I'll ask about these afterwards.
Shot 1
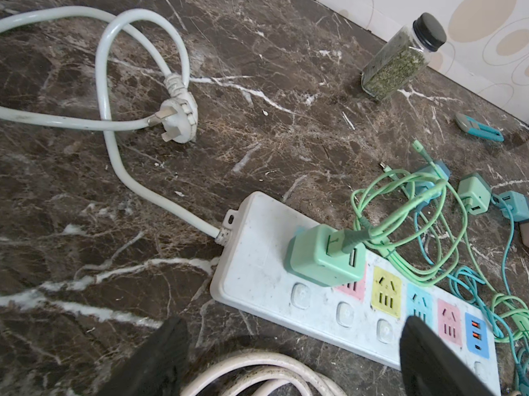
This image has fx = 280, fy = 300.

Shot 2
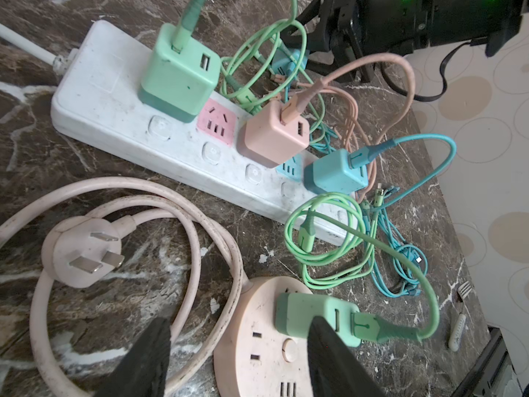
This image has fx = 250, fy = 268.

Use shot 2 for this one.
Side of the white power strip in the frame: left.
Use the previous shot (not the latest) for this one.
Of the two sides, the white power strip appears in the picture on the right.
